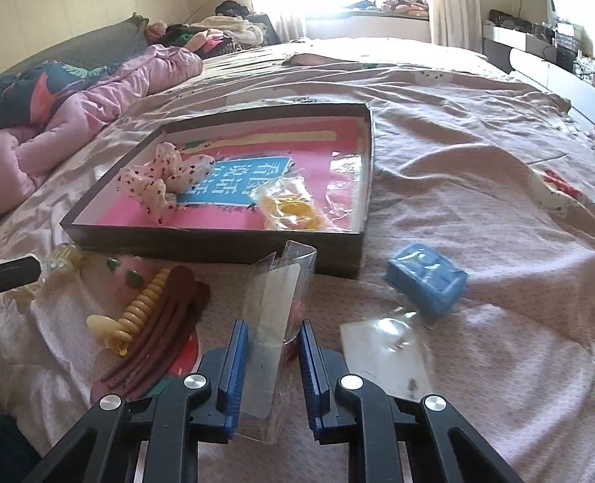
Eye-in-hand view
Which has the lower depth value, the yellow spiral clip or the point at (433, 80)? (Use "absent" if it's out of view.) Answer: The nearer one is the yellow spiral clip.
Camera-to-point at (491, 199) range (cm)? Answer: About 20.2 cm from the camera.
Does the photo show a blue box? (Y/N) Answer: Y.
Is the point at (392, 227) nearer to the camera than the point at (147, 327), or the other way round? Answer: The point at (147, 327) is closer to the camera.
